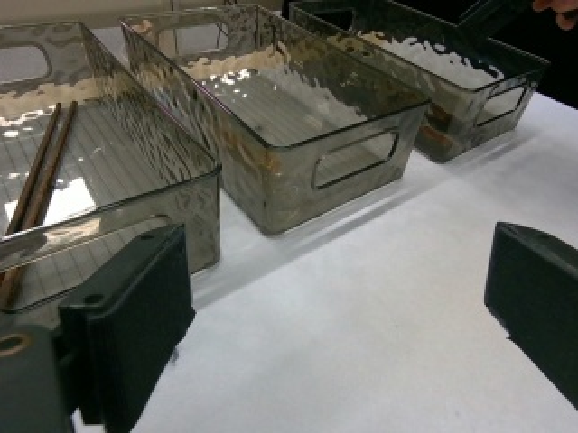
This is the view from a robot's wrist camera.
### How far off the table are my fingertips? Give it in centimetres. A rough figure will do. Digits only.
12

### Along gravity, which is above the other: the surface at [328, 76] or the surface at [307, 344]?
surface at [328, 76]

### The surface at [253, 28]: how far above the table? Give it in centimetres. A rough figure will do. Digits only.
5

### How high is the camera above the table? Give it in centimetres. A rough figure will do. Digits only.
20

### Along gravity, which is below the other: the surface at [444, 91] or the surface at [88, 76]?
surface at [88, 76]

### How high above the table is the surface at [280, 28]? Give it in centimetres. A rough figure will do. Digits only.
7

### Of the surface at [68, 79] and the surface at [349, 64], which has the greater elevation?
surface at [349, 64]

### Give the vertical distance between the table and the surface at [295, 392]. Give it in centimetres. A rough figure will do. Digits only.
0

